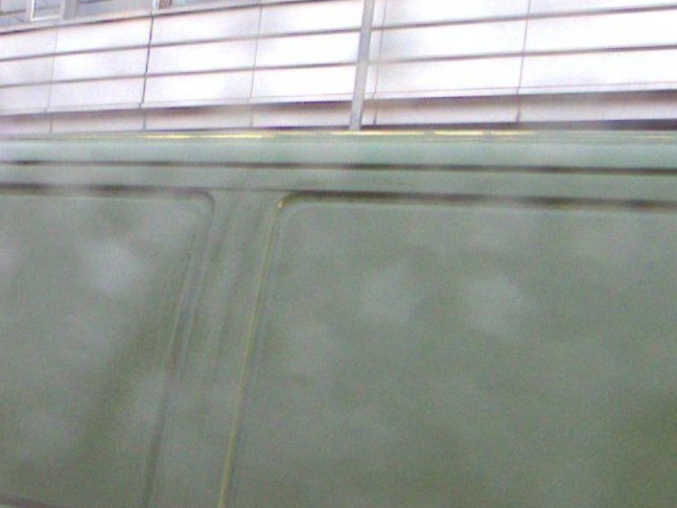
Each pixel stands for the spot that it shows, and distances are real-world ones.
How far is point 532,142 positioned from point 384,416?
19.0 inches

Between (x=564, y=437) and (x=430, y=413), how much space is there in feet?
0.53

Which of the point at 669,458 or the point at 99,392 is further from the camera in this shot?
the point at 99,392

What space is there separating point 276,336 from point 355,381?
0.42 ft

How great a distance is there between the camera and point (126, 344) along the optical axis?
1604 millimetres

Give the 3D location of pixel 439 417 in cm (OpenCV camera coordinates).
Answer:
(11, 19, 128)

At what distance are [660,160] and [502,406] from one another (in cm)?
38

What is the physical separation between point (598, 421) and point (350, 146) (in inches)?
21.6

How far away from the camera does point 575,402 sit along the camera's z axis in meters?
1.28

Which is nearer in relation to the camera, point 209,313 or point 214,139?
point 209,313

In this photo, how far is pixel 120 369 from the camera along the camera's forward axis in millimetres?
1408

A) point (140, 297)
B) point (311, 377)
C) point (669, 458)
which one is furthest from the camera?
point (140, 297)

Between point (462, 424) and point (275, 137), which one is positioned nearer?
point (462, 424)

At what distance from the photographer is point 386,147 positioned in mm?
1584

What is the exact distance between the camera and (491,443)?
1.25m

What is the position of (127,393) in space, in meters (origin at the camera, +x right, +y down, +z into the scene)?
(-0.32, 0.20, 1.55)

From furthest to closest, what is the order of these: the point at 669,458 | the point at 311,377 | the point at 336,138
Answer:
1. the point at 336,138
2. the point at 311,377
3. the point at 669,458

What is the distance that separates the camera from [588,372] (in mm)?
1283

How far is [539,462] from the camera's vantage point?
1365 millimetres

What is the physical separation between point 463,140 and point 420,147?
6 cm

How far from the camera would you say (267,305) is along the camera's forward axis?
1.41m

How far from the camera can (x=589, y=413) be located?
127 cm

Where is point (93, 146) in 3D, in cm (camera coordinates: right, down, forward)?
(-41, -18, 172)
